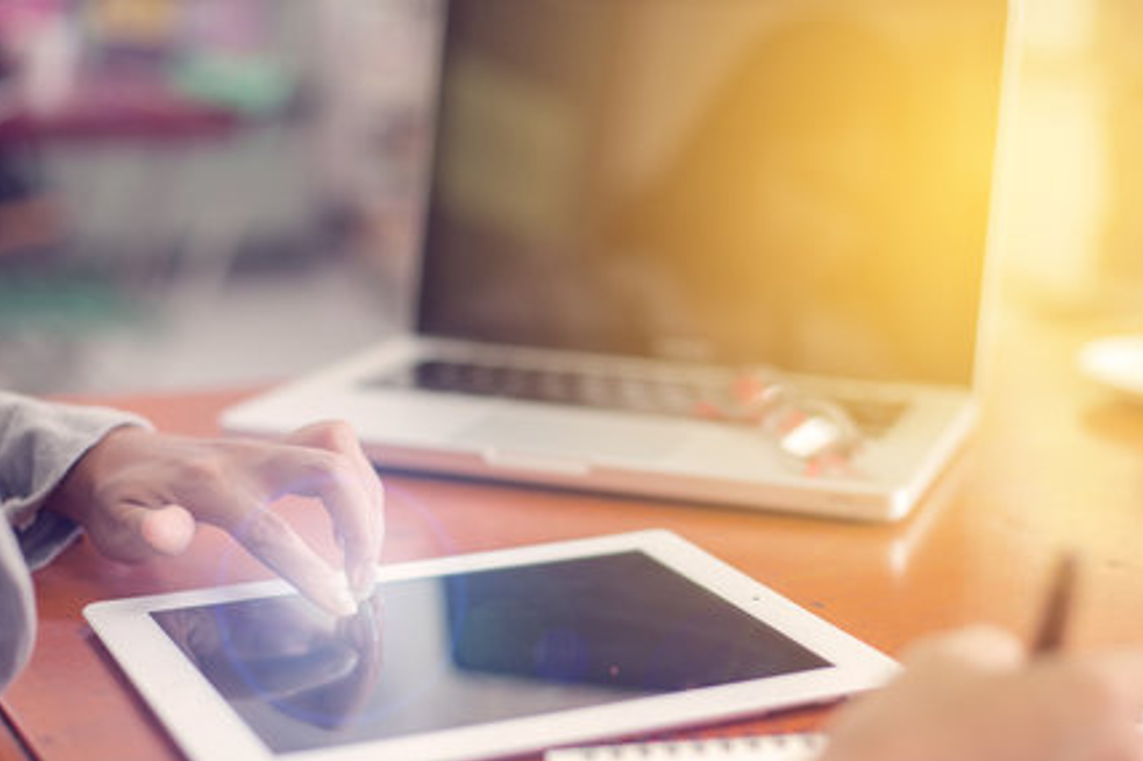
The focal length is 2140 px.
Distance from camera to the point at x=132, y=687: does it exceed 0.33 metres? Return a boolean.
true
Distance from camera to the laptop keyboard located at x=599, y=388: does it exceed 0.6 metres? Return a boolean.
true
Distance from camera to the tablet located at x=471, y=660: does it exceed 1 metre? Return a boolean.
false
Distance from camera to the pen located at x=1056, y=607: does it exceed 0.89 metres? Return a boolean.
false
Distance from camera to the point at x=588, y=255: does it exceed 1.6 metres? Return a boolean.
false
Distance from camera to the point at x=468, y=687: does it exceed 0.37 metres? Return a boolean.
true
